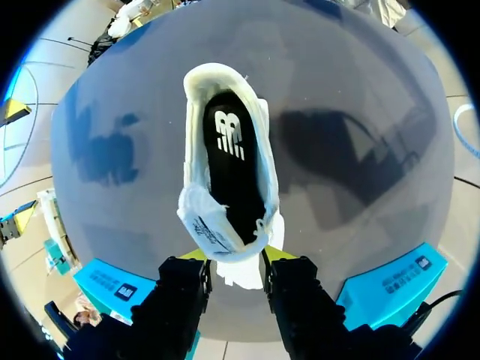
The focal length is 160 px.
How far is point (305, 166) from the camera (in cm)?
21.1
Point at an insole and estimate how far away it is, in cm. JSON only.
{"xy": [229, 131], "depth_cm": 17.6}
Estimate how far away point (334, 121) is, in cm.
19.1
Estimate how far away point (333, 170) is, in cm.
20.7
